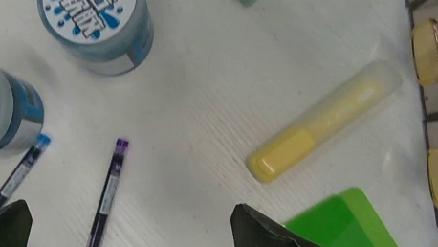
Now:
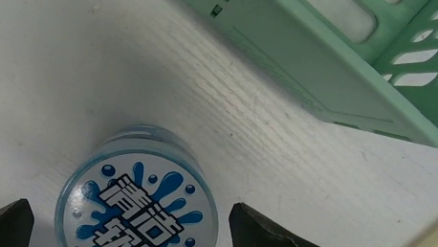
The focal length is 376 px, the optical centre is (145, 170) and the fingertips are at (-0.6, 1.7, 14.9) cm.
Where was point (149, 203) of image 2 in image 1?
out of view
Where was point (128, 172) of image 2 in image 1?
out of view
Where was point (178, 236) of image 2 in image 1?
[113, 5]
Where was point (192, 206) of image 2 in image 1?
out of view
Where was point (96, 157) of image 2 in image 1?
out of view
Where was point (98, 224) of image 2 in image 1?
out of view
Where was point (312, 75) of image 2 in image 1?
out of view
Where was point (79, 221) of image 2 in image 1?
out of view
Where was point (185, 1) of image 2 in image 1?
out of view
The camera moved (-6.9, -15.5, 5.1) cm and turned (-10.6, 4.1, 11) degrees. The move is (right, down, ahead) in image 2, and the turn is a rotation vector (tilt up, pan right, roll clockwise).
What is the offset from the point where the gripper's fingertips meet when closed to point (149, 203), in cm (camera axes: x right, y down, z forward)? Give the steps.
In image 1: out of view, so can't triangulate
Depth: about 14.3 cm
Right of the camera = (x - centre x) * depth / focal length = (149 - 145) * 14.3 / 376 = 0.2 cm
Down from the camera = (y - centre y) * depth / focal length = (203 - 170) * 14.3 / 376 = 1.3 cm
Offset = (right, down, depth) - fingertips = (0.2, 1.3, 14.3) - (-0.6, 1.7, 14.9) = (0.8, -0.4, -0.6) cm
Is that point where the fingertips would close? yes
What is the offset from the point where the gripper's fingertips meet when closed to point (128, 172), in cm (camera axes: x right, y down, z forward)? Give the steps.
In image 1: out of view, so can't triangulate
Depth: about 14.1 cm
Right of the camera = (x - centre x) * depth / focal length = (128 - 145) * 14.1 / 376 = -0.6 cm
Down from the camera = (y - centre y) * depth / focal length = (172 - 170) * 14.1 / 376 = 0.1 cm
Offset = (right, down, depth) - fingertips = (-0.6, 0.1, 14.1) - (-0.6, 1.7, 14.9) = (0.0, -1.6, -0.8) cm
Is that point where the fingertips would close? maybe
